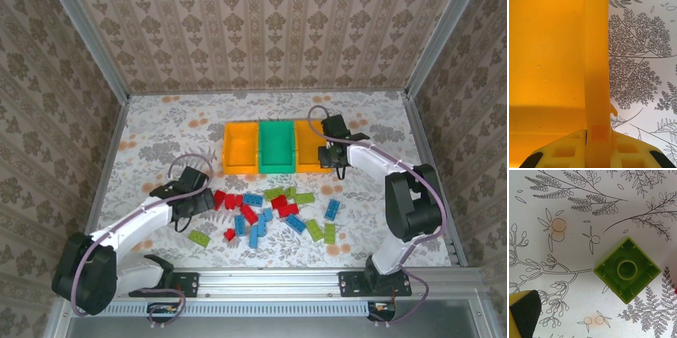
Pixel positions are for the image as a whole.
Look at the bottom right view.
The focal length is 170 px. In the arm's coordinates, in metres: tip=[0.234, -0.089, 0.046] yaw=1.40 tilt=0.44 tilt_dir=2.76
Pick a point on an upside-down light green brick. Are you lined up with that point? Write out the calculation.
Upside-down light green brick: at (627, 269)
Where the gripper would land: (617, 288)
Offset right in the image ≈ 0.008 m
Offset up in the image ≈ 0.010 m
Image right, in the arm's axes = (cos(yaw), sin(yaw)) = (cos(1.40), sin(1.40)) = (0.170, 0.985)
Image up, in the arm's axes = (-sin(yaw), cos(yaw)) = (-0.985, 0.170)
Move = offset right × image right + offset up × image up = 0.008 × (0.170, 0.985) + 0.010 × (-0.985, 0.170) = (-0.008, 0.010) m
Target = tip + move = (0.234, -0.089) + (-0.008, 0.010) = (0.226, -0.079) m
Distance to move = √((-0.008)² + 0.010²) = 0.013 m
Lined up (within 0.02 m)? 0.013 < 0.02, so yes
